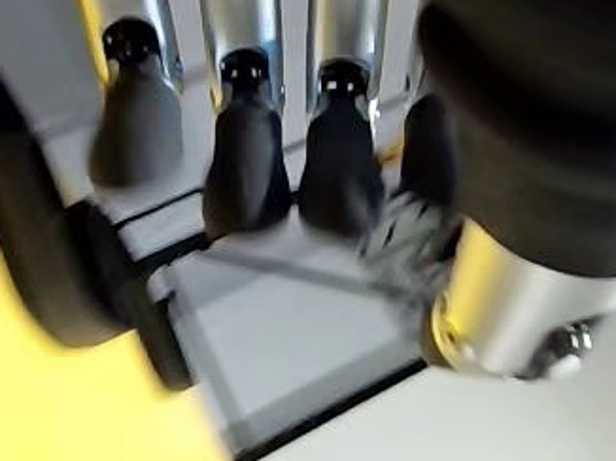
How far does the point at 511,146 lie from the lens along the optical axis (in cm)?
10.5

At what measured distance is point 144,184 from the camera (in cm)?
15.6

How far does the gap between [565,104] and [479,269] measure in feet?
0.285

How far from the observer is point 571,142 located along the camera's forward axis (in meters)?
0.099

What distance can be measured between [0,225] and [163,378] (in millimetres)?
352

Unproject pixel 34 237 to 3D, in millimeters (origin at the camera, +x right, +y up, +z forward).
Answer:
(-169, -4, 363)

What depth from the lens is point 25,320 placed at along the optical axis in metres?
0.358

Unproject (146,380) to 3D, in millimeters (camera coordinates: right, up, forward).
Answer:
(-165, -153, 599)

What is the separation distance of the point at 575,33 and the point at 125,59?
10.3cm

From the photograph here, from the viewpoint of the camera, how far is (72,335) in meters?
0.390

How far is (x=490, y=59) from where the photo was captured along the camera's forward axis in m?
0.093

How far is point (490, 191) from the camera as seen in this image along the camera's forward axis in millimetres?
134

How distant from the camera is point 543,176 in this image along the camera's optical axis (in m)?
0.110

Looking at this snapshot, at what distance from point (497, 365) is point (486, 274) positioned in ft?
0.185

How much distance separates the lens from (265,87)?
16.2 centimetres

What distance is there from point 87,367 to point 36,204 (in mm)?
131

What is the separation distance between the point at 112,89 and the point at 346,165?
0.063m

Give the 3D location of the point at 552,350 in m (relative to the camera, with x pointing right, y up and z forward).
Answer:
(0.083, -0.040, 0.193)
